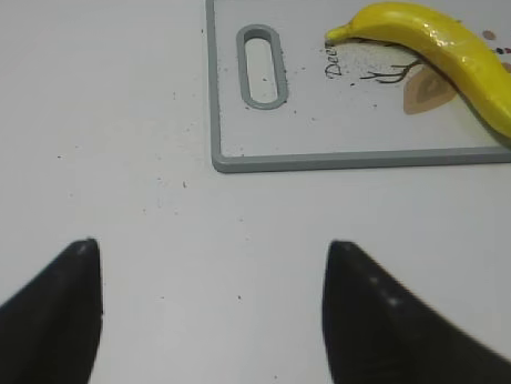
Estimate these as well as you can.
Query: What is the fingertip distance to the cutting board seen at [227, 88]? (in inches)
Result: 14.0 inches.
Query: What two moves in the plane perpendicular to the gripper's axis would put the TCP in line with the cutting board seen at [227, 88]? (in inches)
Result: Right: 0.7 inches, down: 2.0 inches.
